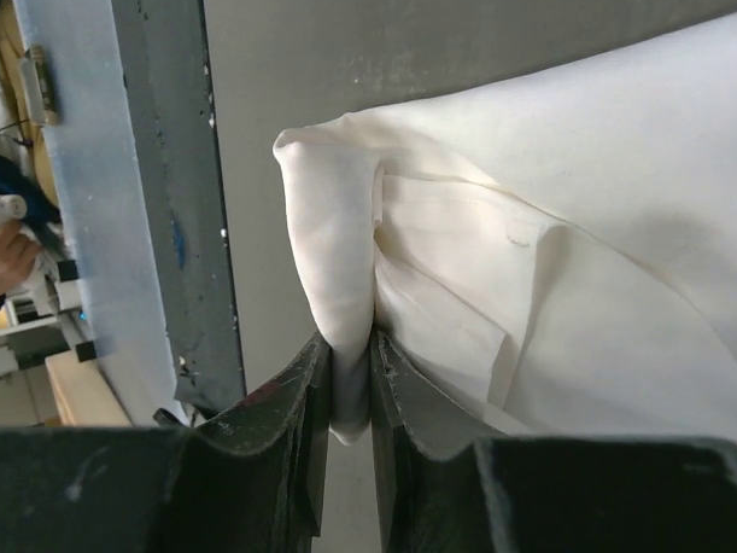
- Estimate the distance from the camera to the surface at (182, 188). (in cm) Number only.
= 26
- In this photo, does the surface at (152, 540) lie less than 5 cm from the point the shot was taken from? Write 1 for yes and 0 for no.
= 1
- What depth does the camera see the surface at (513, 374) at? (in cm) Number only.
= 11
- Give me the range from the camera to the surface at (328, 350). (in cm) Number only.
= 12
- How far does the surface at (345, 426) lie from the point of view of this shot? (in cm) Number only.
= 14
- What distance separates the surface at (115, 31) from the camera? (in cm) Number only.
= 29
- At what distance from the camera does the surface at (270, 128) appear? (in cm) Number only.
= 18
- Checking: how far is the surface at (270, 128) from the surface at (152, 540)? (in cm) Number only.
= 17
